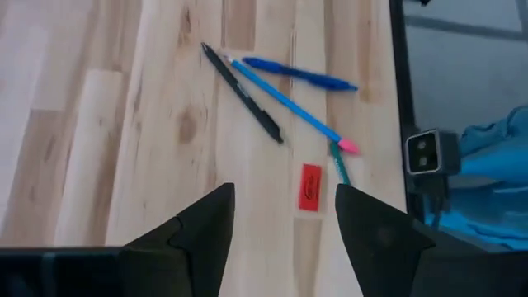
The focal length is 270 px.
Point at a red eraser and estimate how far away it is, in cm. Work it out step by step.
Pixel: (311, 187)
Opposite edges: (308, 211), (313, 164)
Span in the image = √((313 - 308)² + (211 - 164)²) = 47 px
True span ≈ 5.1 cm
Depth = focal length × true span / span in the image = 270 × 5.1 / 47 = 29.3 cm
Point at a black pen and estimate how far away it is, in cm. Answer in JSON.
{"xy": [243, 92], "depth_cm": 29.6}
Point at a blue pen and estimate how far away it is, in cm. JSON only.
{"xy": [301, 75], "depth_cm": 31.3}
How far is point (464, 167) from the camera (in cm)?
29.4
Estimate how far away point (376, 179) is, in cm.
30.6
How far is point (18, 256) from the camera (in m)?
0.034
